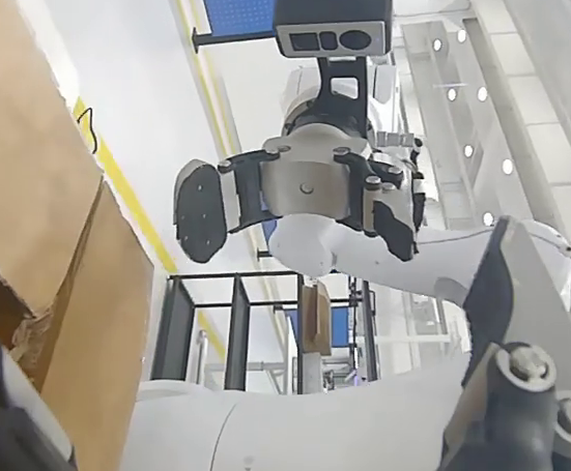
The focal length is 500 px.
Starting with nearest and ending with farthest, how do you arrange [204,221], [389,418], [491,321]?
[491,321] → [204,221] → [389,418]

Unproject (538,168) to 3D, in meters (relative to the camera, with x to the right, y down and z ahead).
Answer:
(2.932, -0.781, 5.826)

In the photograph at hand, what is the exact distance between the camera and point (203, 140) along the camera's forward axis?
3.614m

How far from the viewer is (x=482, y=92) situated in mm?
6382

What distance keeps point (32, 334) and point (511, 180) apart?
6.523 meters

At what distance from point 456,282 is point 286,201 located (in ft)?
1.109

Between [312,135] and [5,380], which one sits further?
[312,135]

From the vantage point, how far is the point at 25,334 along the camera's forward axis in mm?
264

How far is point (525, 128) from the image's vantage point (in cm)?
591.0

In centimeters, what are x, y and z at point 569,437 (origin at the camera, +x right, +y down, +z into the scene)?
(4.5, 3.2, 8.2)

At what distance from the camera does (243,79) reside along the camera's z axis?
11.839 ft

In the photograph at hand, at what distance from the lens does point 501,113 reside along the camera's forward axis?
6.197 metres

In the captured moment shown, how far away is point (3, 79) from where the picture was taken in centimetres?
23.9

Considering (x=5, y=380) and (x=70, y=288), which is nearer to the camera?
(x=5, y=380)

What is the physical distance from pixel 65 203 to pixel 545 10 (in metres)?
7.387

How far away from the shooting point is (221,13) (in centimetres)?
315.5

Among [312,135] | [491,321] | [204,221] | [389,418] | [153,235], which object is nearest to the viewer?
[491,321]

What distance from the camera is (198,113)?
3477mm

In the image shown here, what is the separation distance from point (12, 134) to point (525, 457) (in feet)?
0.866

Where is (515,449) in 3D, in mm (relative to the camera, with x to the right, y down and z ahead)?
(32, 30, 71)

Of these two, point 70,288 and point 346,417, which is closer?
point 70,288

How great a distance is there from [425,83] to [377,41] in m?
6.808

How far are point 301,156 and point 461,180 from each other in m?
6.349
